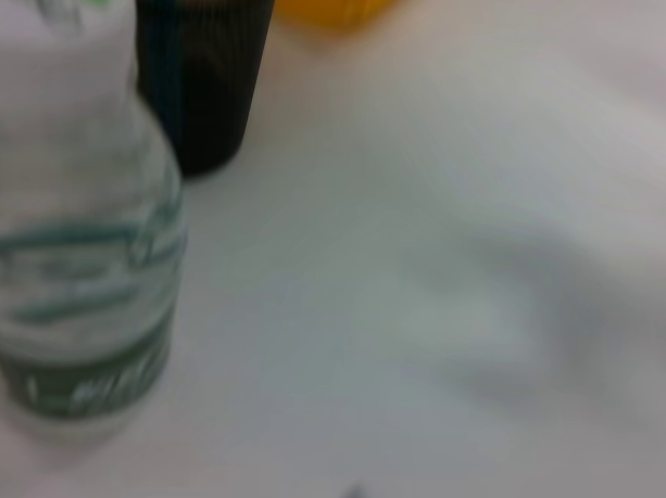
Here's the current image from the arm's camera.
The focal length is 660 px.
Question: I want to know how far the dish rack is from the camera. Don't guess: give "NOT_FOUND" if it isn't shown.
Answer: NOT_FOUND

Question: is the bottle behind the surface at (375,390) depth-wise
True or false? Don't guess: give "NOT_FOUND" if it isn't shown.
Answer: false

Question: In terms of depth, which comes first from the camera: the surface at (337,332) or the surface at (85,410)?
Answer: The surface at (85,410) is nearer.

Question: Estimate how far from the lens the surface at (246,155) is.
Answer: It's 0.329 m away.

